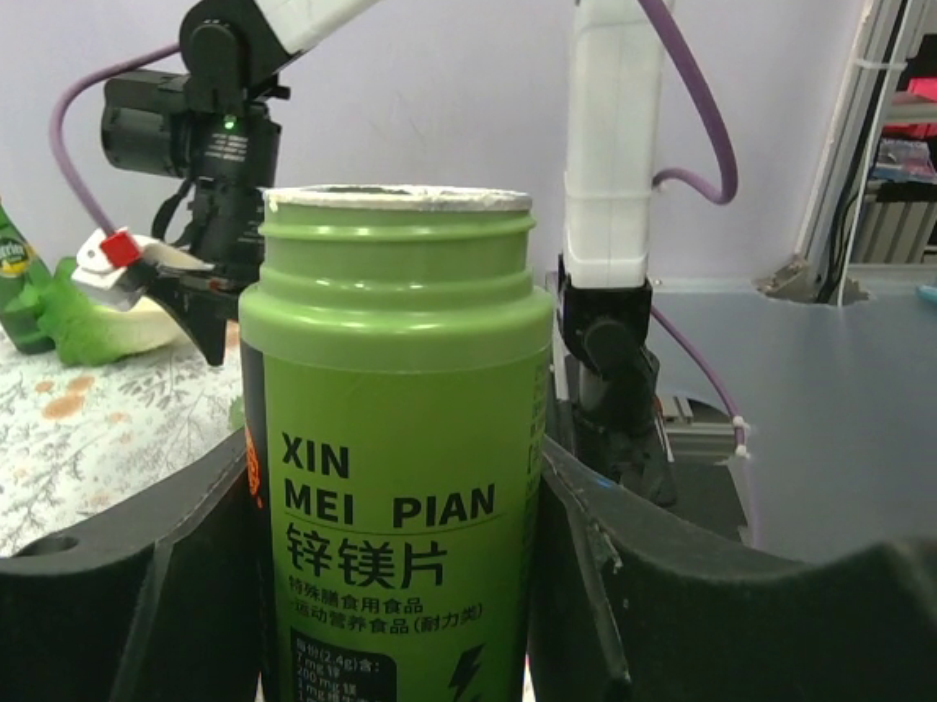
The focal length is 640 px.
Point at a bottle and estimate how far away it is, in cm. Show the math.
Pixel: (13, 270)
Edge pixels: (4, 210), (31, 352)
Size in pixels = √((31 - 4)² + (352 - 210)²) = 145 px
Actual size ≈ 16.0 cm
Depth = focal length · actual size / size in pixels = 640 · 16.0 / 145 = 70.6 cm
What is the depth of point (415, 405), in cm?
8.2
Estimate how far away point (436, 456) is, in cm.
8.5
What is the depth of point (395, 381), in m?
0.081
